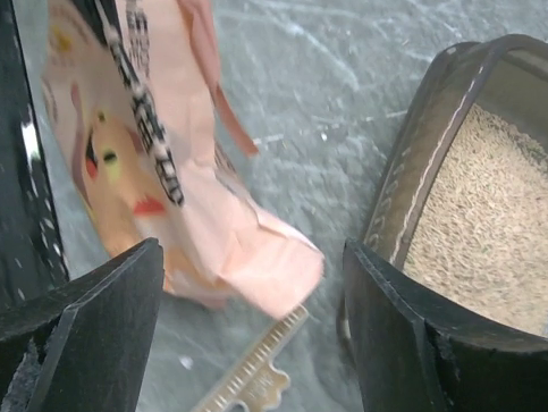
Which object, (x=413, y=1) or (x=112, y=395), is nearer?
(x=112, y=395)

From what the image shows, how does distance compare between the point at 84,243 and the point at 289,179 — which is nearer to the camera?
the point at 84,243

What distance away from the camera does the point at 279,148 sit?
1.412 feet

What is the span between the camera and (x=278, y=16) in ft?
1.518

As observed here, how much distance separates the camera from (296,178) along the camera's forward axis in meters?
0.428

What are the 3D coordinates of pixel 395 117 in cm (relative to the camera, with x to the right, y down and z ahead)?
(12.9, -9.4, 47.3)

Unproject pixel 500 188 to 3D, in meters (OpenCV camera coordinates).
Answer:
(0.231, -0.017, 0.456)

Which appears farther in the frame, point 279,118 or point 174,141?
point 279,118

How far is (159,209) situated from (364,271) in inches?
6.81

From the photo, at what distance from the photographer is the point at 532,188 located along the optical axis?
1.608 ft

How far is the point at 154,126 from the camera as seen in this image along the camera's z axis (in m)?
0.227

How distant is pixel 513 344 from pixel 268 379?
0.337 meters

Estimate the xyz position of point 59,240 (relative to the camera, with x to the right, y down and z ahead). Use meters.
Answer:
(-0.175, 0.028, 0.361)

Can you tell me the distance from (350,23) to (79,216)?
0.342 meters

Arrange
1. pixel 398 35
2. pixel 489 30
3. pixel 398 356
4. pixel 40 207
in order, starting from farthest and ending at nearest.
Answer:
pixel 489 30 > pixel 398 35 > pixel 40 207 > pixel 398 356

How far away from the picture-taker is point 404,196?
360 millimetres

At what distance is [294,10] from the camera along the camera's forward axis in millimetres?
469

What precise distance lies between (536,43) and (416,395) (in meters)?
0.417

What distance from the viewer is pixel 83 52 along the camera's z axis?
259 millimetres

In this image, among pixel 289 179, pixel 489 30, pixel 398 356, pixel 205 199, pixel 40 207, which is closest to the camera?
pixel 398 356

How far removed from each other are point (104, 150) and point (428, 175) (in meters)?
0.245

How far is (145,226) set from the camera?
26.8 centimetres

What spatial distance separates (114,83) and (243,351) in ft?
0.793
